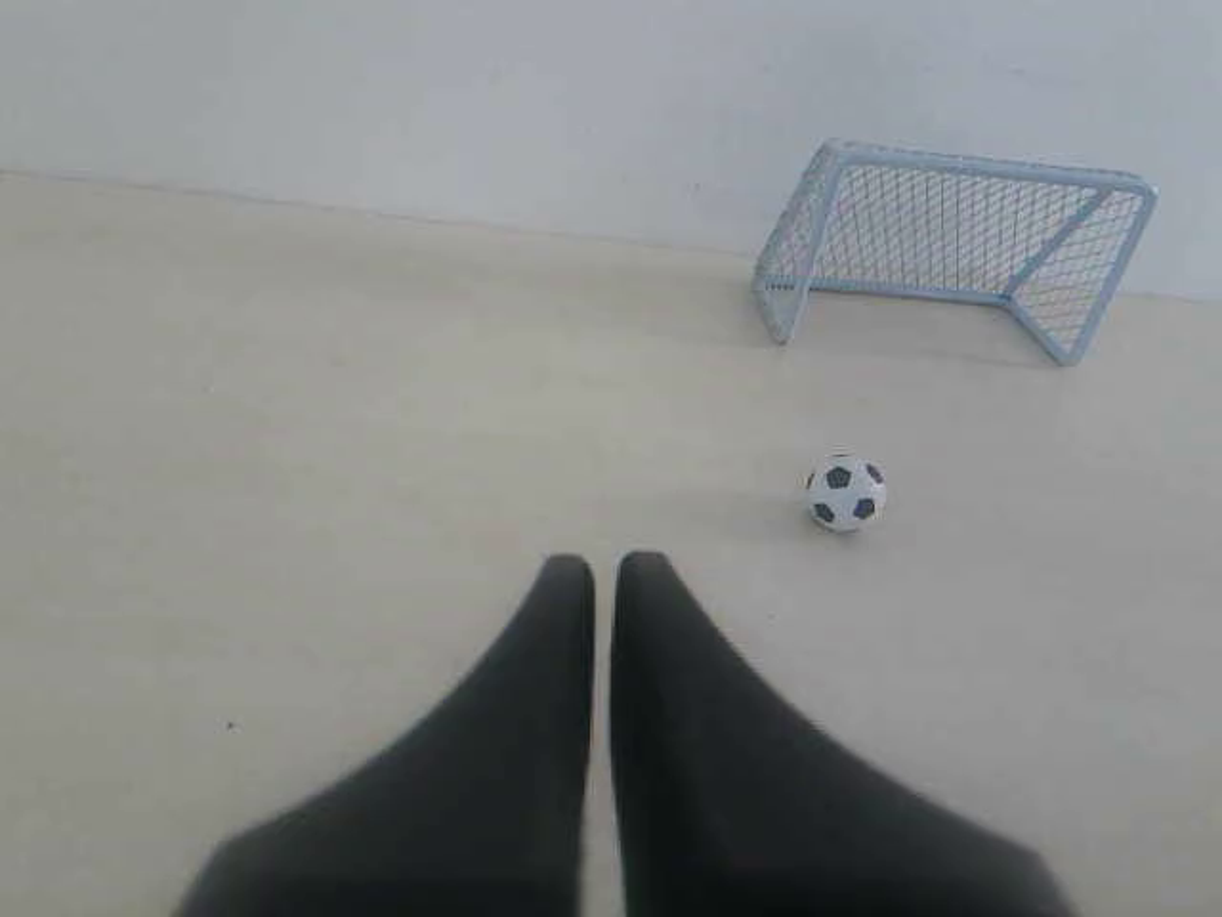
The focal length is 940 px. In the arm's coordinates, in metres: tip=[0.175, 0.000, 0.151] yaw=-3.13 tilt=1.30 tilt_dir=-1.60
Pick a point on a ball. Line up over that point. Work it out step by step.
Ball: at (844, 491)
Going straight down, the gripper lands: below the picture
Error right in the picture ≈ 0.128 m
Error up in the picture ≈ 0.241 m
Picture right, in the arm's axes = (cos(yaw), sin(yaw)) = (cos(-3.13), sin(-3.13)) = (-1.000, -0.012)
Picture up, in the arm's axes = (-sin(yaw), cos(yaw)) = (0.012, -1.000)
Move = error right · picture right + error up · picture up = 0.128 · (-1.000, -0.012) + 0.241 · (0.012, -1.000) = (-0.125, -0.243) m
Goal = tip + move = (0.175, 0.000) + (-0.125, -0.243) = (0.050, -0.243) m
Distance to move = √((-0.125)² + (-0.243)²) = 0.273 m
Lined up to begin with (within 0.02 m)? 0.273 ≥ 0.02, so no
